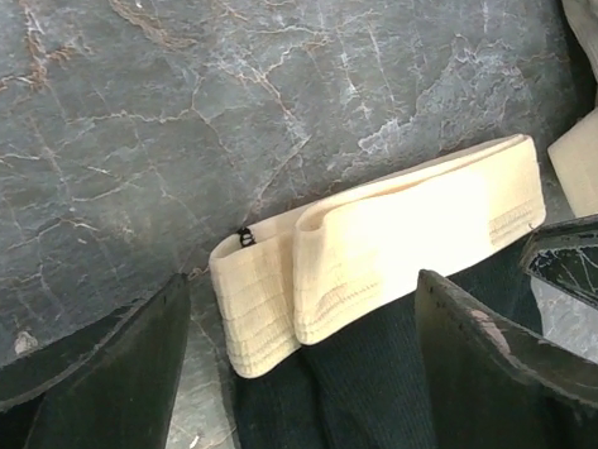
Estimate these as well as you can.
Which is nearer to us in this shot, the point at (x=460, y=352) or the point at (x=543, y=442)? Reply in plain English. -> The point at (x=543, y=442) is nearer.
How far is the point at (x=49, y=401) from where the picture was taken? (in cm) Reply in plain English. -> That's 7.1 centimetres.
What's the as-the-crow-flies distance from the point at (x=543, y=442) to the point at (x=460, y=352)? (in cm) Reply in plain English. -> Estimated: 3.5 centimetres.
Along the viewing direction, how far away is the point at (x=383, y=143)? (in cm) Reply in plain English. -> 19.3 centimetres from the camera.
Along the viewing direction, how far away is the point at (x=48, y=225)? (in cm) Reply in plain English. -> 13.5 centimetres or so.
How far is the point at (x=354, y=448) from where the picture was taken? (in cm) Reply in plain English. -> That's 17.1 centimetres.
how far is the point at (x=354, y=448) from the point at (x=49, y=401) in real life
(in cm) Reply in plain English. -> Somewhere around 12.1 centimetres.
